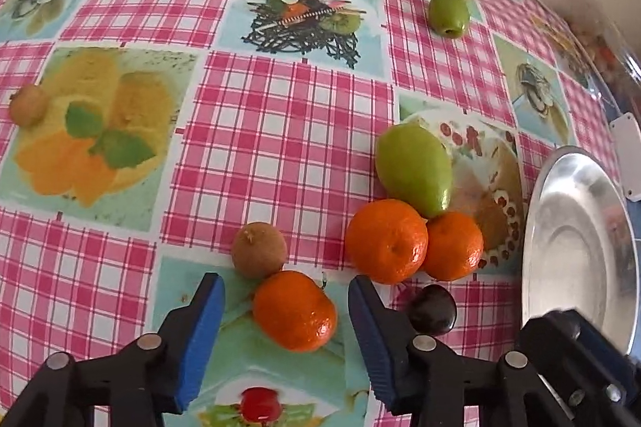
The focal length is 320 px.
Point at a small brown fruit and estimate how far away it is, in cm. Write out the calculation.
Pixel: (258, 249)
Edges: (231, 258), (285, 241)
Apparent span = sqrt((285 - 231)^2 + (258 - 241)^2) = 57 px
Actual span ≈ 2.5 cm
Depth = focal length * actual span / apparent span = 320 * 2.5 / 57 = 14.0 cm
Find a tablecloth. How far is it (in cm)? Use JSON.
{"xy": [289, 121], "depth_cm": 18.0}
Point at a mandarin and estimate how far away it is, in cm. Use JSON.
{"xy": [295, 310], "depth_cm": 12.0}
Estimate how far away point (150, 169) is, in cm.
16.0
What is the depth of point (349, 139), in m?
0.183
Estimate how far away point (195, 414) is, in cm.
12.6
